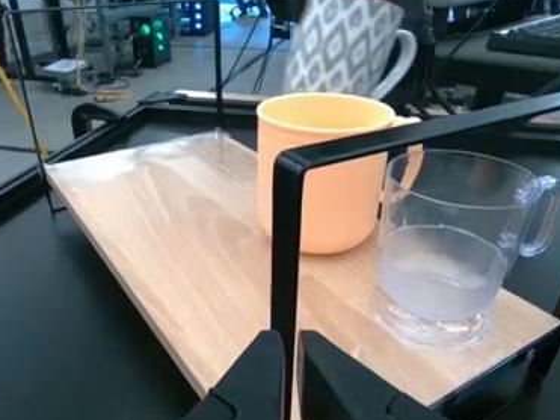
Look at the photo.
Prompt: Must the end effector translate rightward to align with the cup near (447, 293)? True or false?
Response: true

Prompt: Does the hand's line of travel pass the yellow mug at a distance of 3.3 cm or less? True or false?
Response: false

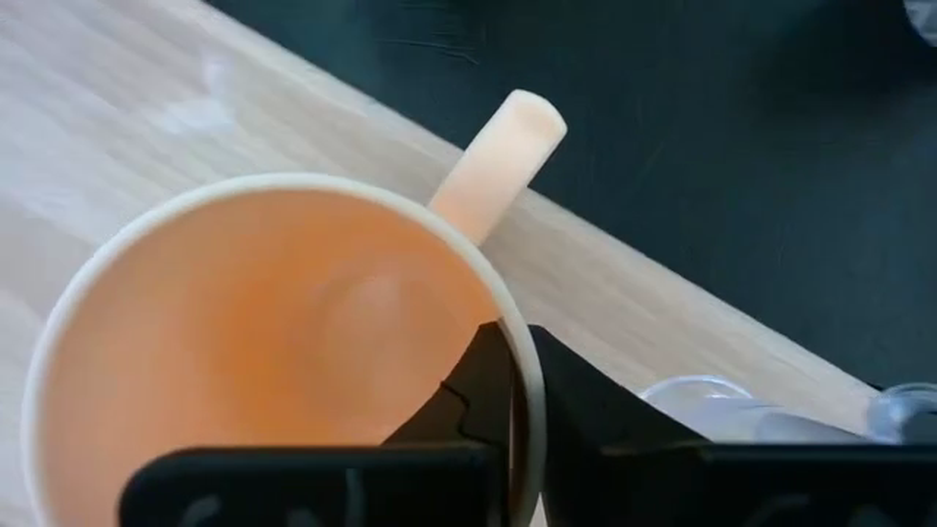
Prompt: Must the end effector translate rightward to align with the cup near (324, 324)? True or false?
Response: false

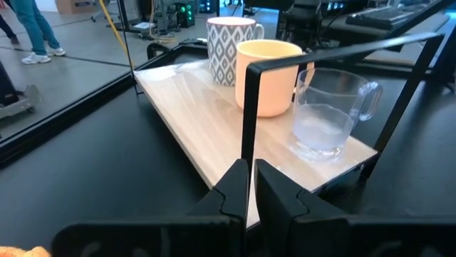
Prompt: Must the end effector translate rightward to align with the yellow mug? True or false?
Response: true

